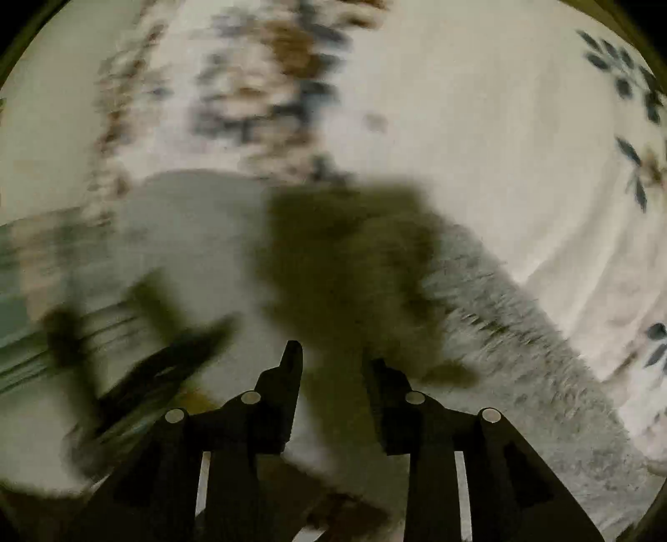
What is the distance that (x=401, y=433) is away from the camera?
0.07 metres

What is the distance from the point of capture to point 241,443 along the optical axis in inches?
2.31

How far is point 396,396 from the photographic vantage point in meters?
0.08

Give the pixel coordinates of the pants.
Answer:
(340, 267)

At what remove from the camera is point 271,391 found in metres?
0.09

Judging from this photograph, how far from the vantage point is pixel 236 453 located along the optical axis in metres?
0.06

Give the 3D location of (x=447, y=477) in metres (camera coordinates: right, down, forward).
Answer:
(0.028, 0.046, 0.044)

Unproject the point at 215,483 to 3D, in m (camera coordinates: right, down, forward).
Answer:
(-0.028, 0.048, 0.044)

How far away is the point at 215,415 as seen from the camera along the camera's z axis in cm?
7.0

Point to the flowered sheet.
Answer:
(480, 104)

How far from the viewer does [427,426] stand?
64 mm

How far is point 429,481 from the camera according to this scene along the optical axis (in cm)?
4.5
